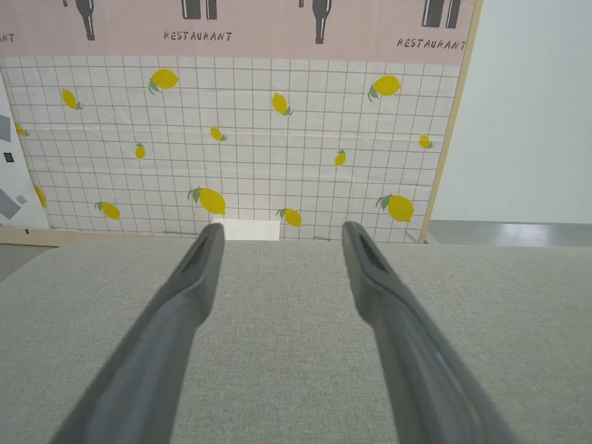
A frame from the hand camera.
Input: Quick one: depth of the point at (472, 164)?
1. 110.3 centimetres
2. 181.8 centimetres
Output: 1.
Input: Quick one: depth of the point at (325, 388)?
1. 148.7 centimetres
2. 81.9 centimetres
3. 24.9 centimetres
4. 45.1 centimetres
Output: 3.
Input: Quick one: depth of the point at (394, 22)?
1. 74.4 centimetres
2. 226.0 centimetres
3. 129.7 centimetres
4. 393.9 centimetres
Output: 1.
Input: Quick one: depth of the point at (501, 261)?
1. 43.5 centimetres
2. 90.4 centimetres
3. 10.1 centimetres
4. 20.9 centimetres
Output: 1.
